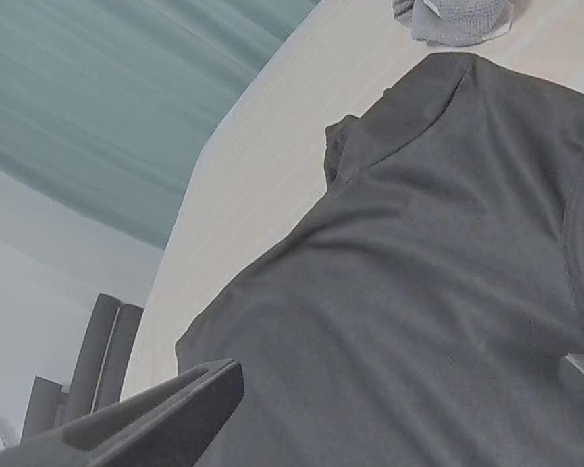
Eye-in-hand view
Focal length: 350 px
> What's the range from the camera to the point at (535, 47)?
It's about 0.184 m away.
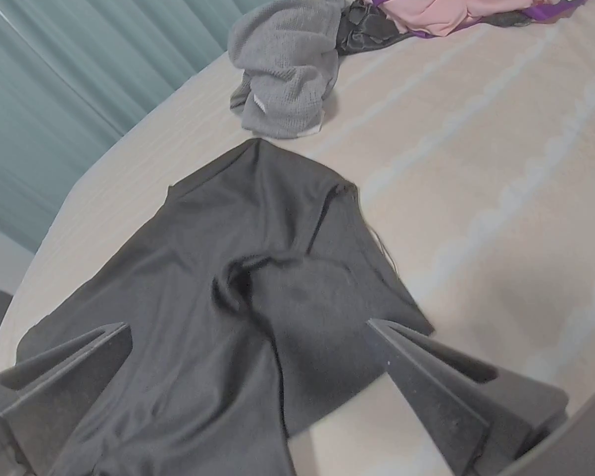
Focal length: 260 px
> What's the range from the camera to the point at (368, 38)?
It's about 0.298 m away.
